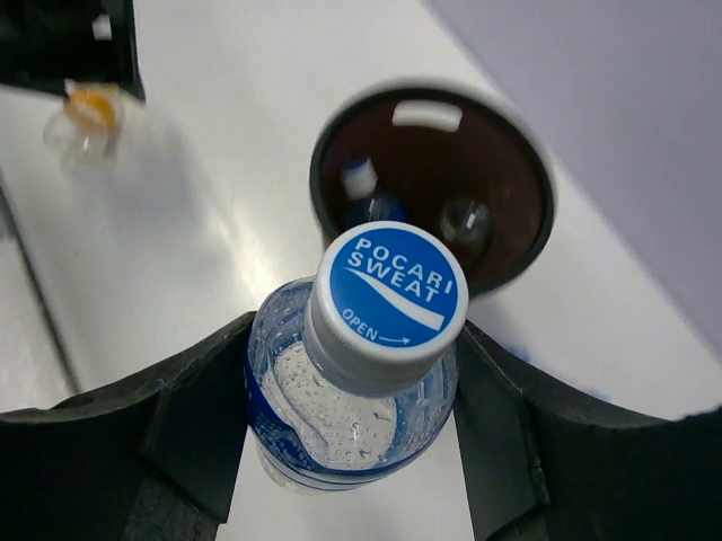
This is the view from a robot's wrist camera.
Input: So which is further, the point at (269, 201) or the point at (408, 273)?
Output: point at (269, 201)
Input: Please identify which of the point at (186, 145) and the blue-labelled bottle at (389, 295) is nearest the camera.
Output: blue-labelled bottle at (389, 295)
